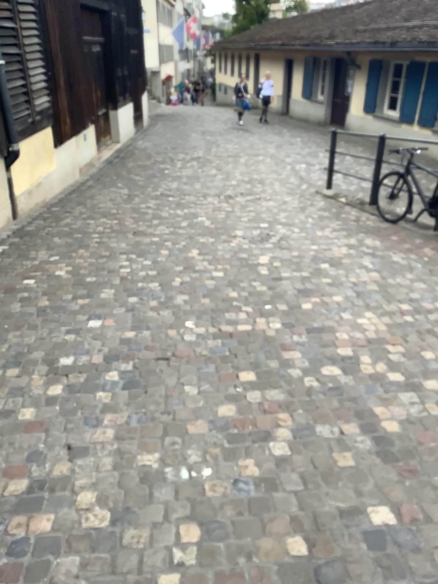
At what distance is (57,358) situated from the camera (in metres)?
2.90

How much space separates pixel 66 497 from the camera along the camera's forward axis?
1.88m

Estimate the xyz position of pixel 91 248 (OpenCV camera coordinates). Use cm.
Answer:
(-128, -37, 485)

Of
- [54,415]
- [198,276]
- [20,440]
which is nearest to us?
[20,440]

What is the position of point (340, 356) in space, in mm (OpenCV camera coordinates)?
(741, 427, 2924)

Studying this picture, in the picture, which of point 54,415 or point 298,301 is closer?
point 54,415

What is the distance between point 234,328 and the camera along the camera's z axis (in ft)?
10.8

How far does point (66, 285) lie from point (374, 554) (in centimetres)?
312

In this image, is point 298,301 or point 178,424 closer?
point 178,424

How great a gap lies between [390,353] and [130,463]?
1.71m

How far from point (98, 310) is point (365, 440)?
7.00 feet

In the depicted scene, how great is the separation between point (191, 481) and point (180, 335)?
1331 millimetres

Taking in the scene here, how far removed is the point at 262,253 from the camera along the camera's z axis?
475 centimetres

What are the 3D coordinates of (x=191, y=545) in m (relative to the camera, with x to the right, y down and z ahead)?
(-0.09, 0.90, 1.67)

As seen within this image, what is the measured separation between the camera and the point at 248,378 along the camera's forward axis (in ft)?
8.82

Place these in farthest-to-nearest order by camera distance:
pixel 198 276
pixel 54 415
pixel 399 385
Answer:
1. pixel 198 276
2. pixel 399 385
3. pixel 54 415

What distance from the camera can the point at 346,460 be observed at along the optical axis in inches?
81.1

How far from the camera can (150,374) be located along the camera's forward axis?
2742mm

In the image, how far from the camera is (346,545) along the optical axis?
1.66 metres

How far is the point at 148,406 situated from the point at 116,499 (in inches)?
24.6

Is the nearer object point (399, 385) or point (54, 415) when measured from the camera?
point (54, 415)

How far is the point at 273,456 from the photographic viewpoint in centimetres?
210

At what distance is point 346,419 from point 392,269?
2.42 m
